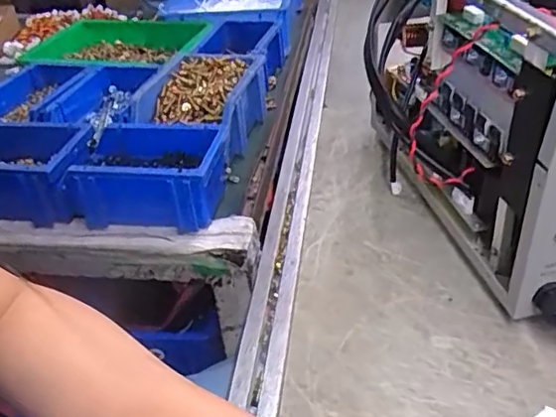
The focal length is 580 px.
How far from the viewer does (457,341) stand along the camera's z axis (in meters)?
0.47

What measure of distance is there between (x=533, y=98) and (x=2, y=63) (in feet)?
3.03

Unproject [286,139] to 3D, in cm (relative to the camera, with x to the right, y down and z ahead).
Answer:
(1.1, -9.3, 77.7)

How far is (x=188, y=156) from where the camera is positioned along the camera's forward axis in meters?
0.61

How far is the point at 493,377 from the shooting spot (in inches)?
17.41

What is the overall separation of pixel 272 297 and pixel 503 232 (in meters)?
0.21

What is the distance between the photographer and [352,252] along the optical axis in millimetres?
569

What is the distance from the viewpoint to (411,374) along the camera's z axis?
44.7cm

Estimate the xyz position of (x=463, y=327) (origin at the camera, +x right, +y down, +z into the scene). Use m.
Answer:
(0.154, 0.099, 0.481)

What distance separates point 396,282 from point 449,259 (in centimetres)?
5.9

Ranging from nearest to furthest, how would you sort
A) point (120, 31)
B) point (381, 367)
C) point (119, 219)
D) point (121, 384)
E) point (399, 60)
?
point (121, 384) < point (381, 367) < point (119, 219) < point (399, 60) < point (120, 31)

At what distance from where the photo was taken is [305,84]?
90.5 centimetres

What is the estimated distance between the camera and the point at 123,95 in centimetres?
77.2

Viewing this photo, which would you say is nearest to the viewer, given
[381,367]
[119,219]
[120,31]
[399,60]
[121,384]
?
[121,384]

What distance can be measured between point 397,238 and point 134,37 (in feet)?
1.95

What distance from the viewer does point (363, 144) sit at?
2.437ft

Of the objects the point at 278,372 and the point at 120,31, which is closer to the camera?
the point at 278,372

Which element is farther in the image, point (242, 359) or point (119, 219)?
point (119, 219)

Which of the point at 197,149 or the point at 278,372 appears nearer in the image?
the point at 278,372

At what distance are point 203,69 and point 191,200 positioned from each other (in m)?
0.26

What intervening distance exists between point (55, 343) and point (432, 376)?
276 mm

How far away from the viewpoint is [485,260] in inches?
20.67

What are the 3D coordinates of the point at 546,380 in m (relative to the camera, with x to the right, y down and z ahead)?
(0.203, 0.130, 0.436)
